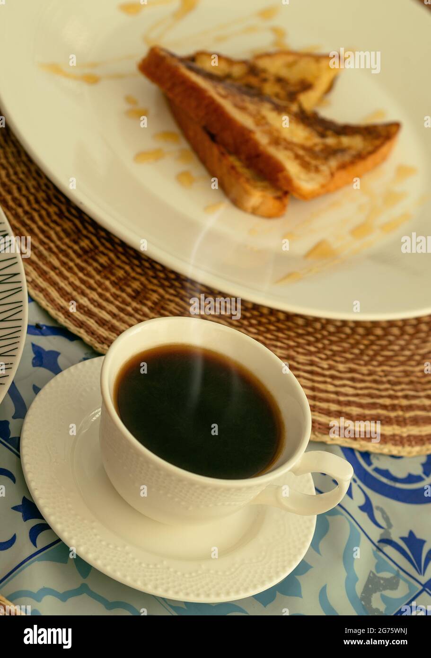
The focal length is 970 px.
Input: Along its longest axis, how long is the coffee cup handle? Use a full sentence.
Output: The longest side of the coffee cup handle is approximately 42 mm.
Input: Tell me how wide the white coffee cup is. Use a full sentence.
Output: Side to side, the width of the white coffee cup is about 77 mm.
Input: Camera distance of the white saucer? Use a full sentence.
Output: In camera coordinates, the white saucer has a depth of 379 mm.
